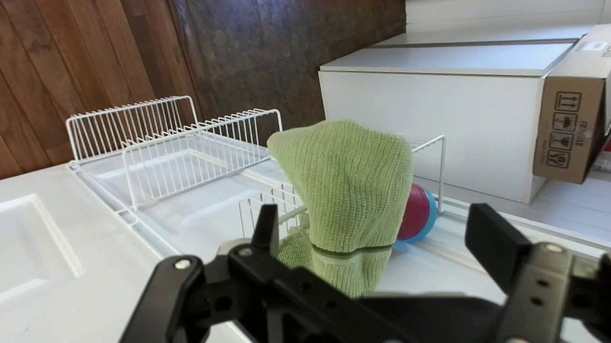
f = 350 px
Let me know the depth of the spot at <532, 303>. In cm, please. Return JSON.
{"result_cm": 8.4}
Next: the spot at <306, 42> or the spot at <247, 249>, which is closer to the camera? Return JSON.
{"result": "spot at <247, 249>"}
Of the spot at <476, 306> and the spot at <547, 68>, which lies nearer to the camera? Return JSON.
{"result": "spot at <476, 306>"}
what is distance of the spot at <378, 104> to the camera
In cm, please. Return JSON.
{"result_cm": 112.6}
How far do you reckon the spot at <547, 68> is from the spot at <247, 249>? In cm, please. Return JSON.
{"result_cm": 93.4}
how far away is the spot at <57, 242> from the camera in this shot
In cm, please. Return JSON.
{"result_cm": 49.7}
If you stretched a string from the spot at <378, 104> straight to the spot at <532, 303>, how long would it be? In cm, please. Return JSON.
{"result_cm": 108.7}
